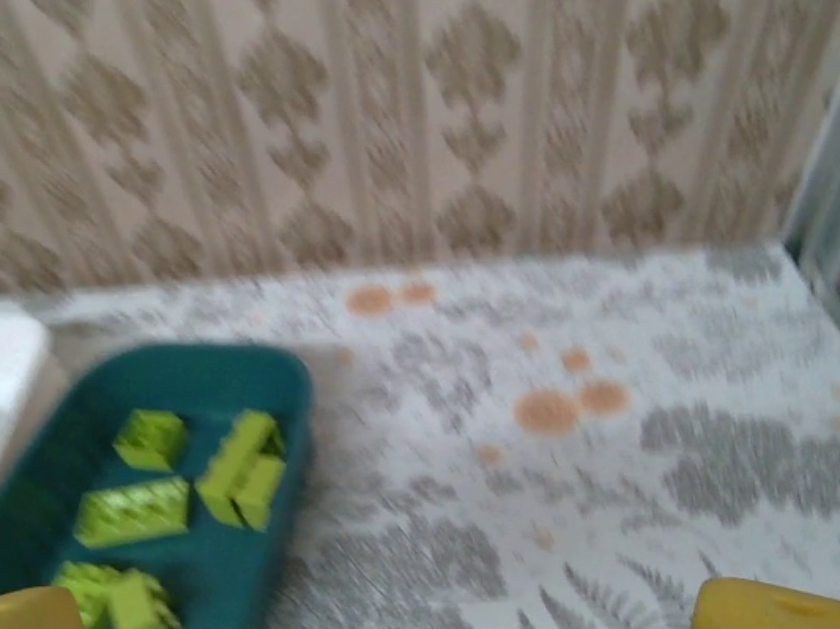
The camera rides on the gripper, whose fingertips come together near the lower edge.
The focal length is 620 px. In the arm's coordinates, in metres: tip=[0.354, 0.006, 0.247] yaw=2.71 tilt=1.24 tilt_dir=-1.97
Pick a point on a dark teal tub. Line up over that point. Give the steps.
Dark teal tub: at (210, 394)
Spot straight below the gripper: below the image
Offset right in the image ≈ -0.140 m
Offset up in the image ≈ 0.257 m
Image right, in the arm's axes = (cos(yaw), sin(yaw)) = (cos(2.71), sin(2.71)) = (-0.908, 0.418)
Image up, in the arm's axes = (-sin(yaw), cos(yaw)) = (-0.418, -0.908)
Move = offset right × image right + offset up × image up = -0.140 × (-0.908, 0.418) + 0.257 × (-0.418, -0.908) = (0.020, -0.292) m
Goal = tip + move = (0.354, 0.006) + (0.020, -0.292) = (0.374, -0.286) m
Distance to move = √(0.020² + (-0.292)²) = 0.293 m
Lined up before the move (within 0.02 m)? 0.293 ≥ 0.02, so no
